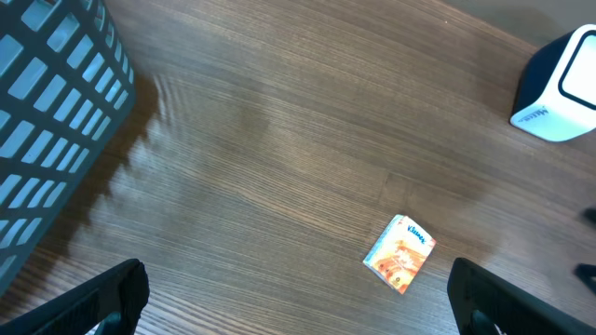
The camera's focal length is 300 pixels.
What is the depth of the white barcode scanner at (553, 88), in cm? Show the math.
True span ≈ 13.1 cm
Edge pixels: (553, 42), (553, 140)
Span in pixels = 140 - 42 = 98 px
Distance from the camera = focal length · true span / span in pixels = 300 · 13.1 / 98 = 40.1 cm
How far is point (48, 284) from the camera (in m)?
0.304
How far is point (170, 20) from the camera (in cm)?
37.4
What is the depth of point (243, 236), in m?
0.342
